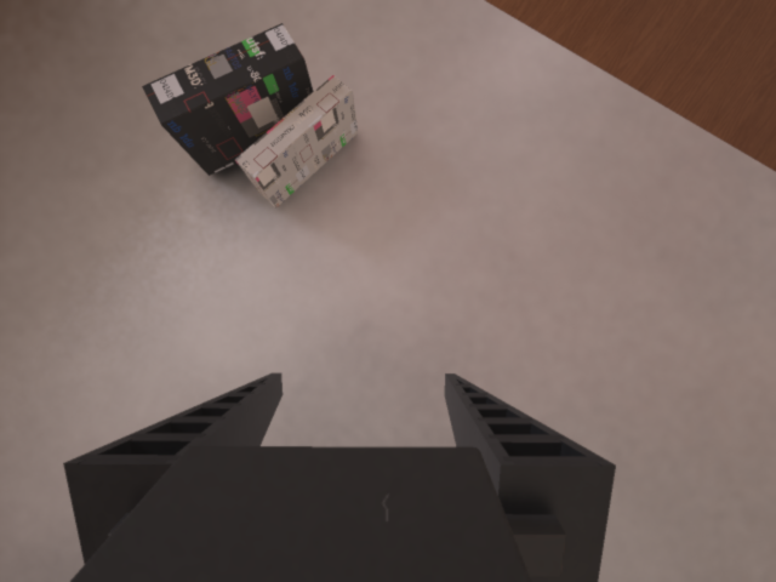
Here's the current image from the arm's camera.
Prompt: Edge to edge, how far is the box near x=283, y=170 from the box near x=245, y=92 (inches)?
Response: 0.4

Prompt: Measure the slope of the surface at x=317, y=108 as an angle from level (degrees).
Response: 0

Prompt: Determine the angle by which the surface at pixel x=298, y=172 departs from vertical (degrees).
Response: 0

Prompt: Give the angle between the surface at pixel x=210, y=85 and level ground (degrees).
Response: 0

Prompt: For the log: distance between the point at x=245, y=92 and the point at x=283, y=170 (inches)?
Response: 2.2

